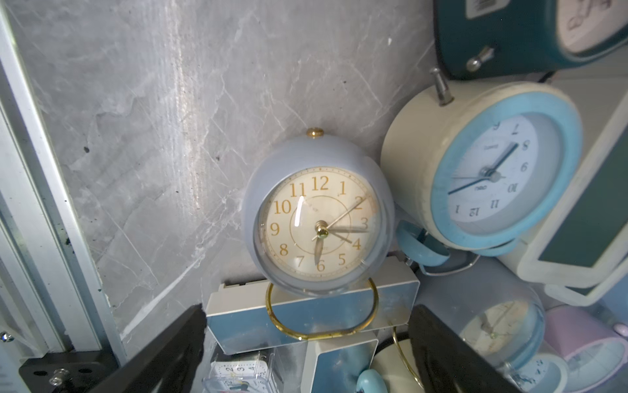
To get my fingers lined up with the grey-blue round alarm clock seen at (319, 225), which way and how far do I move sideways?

Right 0.6 cm

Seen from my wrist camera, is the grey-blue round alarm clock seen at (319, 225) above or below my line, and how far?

Up 1.9 cm

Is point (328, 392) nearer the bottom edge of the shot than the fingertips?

Yes

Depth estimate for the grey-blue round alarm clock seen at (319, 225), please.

12.0 cm

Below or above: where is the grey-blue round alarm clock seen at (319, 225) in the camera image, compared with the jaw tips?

Above

